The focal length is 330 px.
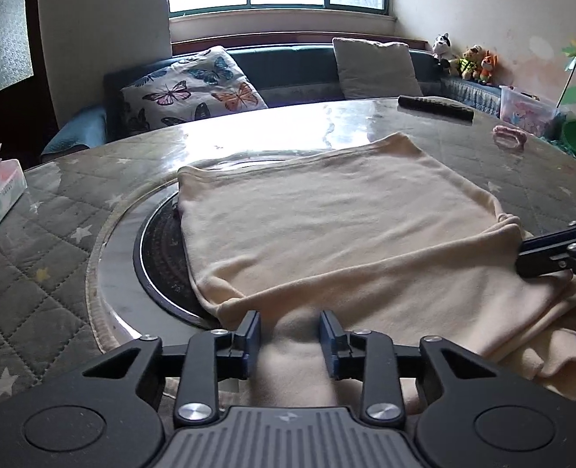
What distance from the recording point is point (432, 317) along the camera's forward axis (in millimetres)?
168

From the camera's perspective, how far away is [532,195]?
308 millimetres

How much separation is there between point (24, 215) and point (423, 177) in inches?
18.55

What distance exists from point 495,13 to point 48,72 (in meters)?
2.975

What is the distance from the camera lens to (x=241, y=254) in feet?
0.771

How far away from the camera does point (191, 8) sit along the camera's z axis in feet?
6.692

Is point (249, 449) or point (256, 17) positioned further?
point (256, 17)

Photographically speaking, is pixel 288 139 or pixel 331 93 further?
pixel 331 93

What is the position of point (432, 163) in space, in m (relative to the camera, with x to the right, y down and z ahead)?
(0.168, -0.083, 0.345)

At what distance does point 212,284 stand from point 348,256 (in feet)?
0.321

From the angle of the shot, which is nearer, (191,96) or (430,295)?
(430,295)

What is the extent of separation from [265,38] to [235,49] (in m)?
0.450

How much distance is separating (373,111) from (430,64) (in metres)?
2.044

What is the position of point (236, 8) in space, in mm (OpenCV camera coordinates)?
(-431, -1867, 2162)

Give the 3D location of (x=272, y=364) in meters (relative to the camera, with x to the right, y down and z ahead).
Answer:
(-0.007, 0.060, 0.140)

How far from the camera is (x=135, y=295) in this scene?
0.207 metres

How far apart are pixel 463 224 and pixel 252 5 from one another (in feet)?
9.058

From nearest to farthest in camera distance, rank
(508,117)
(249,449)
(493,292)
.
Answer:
(249,449) → (493,292) → (508,117)

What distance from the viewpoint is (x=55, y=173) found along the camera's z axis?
0.392m

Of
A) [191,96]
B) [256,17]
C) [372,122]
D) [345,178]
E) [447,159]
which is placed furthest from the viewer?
[256,17]

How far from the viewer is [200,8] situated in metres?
2.064

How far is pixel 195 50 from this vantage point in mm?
1868

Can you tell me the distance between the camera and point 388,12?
2559 millimetres
